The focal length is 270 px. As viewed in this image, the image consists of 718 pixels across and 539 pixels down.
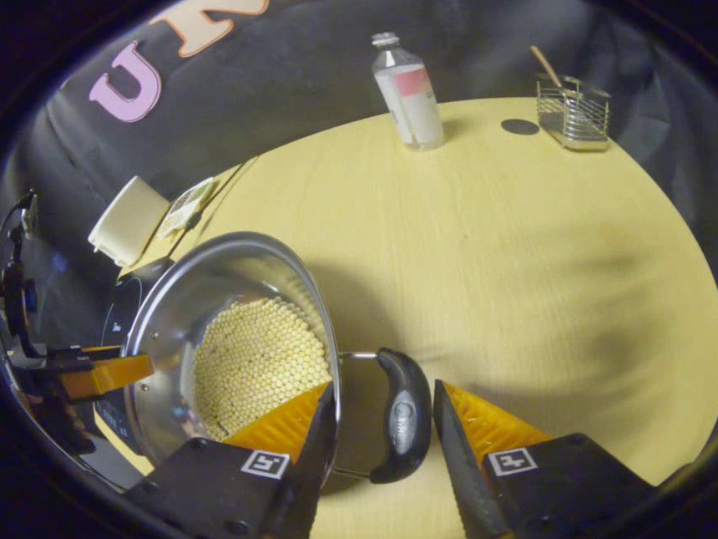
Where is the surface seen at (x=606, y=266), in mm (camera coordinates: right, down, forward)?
(207, -6, 154)

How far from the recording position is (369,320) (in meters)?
0.218

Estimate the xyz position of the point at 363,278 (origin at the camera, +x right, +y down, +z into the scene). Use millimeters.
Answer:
(4, 9, 243)

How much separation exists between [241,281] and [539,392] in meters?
0.275

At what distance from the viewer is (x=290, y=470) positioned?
0.197 ft

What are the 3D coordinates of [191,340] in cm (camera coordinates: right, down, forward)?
(-19.4, 8.8, 25.4)

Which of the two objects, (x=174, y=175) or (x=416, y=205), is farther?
(x=174, y=175)

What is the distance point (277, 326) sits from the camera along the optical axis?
230mm

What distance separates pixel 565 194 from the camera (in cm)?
20.5

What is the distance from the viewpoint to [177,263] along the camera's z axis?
0.770ft

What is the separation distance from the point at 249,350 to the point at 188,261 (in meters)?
0.118

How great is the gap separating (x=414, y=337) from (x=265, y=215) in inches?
11.73

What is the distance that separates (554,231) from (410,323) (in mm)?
161

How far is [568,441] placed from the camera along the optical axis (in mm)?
51

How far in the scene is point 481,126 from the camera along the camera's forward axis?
31.3 cm

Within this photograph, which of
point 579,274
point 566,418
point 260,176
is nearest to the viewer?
point 566,418

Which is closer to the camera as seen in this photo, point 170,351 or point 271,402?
point 271,402

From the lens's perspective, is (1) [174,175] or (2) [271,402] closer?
(2) [271,402]

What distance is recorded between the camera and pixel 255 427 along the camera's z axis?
0.299 ft

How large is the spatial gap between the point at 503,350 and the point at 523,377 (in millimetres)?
27

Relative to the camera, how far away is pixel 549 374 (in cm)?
13.7

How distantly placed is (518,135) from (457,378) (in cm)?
35.0

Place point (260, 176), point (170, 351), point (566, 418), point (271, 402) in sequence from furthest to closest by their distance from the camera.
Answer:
point (260, 176) → point (170, 351) → point (271, 402) → point (566, 418)
